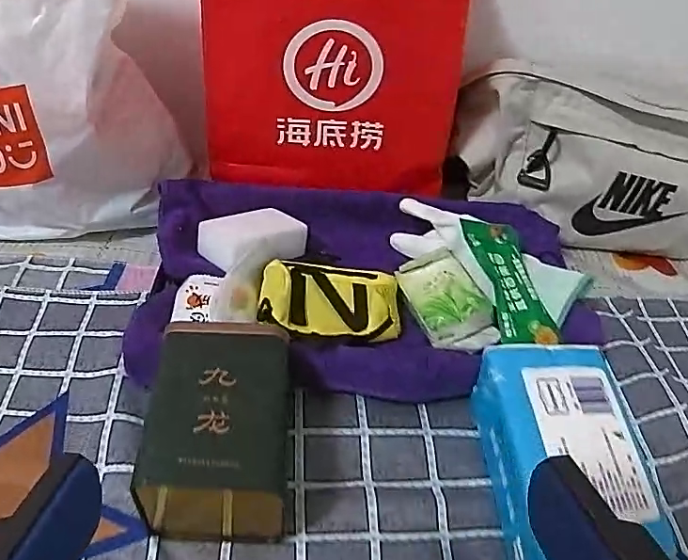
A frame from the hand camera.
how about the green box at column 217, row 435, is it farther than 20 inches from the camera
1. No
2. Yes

1. No

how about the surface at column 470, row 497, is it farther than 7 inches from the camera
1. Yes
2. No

1. Yes

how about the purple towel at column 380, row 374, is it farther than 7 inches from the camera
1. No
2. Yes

2. Yes

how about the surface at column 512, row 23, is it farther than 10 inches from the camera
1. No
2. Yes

2. Yes

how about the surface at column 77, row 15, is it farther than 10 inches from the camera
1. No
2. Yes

2. Yes

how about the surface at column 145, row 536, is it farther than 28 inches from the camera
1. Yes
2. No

2. No

